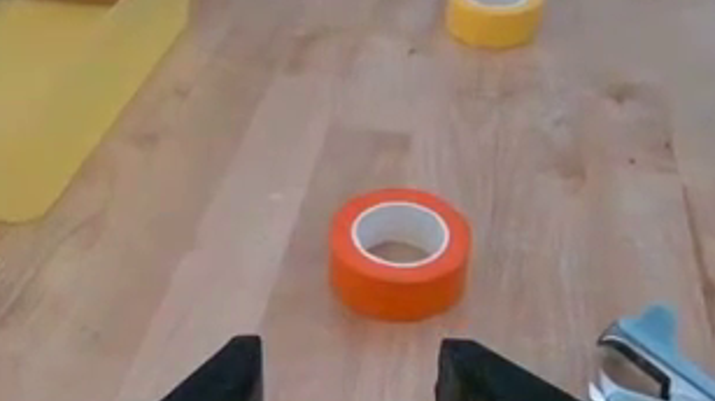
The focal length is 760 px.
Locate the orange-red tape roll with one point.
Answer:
(401,252)

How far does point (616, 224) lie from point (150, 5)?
297 millimetres

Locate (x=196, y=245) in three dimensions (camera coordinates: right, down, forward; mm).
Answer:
(-79, 22, 363)

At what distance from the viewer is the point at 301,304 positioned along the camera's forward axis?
336mm

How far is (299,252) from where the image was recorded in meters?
0.361

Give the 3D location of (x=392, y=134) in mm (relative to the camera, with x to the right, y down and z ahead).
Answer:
(18, -38, 438)

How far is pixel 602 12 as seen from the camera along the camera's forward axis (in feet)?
1.818

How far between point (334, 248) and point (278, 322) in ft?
0.133

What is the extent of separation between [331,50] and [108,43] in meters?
0.156

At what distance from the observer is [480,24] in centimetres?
50.9

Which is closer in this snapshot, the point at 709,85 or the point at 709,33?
the point at 709,85

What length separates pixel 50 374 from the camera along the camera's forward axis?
0.301 meters

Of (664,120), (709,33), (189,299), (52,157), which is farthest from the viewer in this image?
(709,33)

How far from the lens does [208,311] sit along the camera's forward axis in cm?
33.1

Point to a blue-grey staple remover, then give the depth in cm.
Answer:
(664, 388), 29.0 cm

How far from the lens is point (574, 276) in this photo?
35.4 cm

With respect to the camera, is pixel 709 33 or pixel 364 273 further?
pixel 709 33

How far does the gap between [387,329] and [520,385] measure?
0.785 feet

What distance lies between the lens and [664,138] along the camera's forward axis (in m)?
0.439
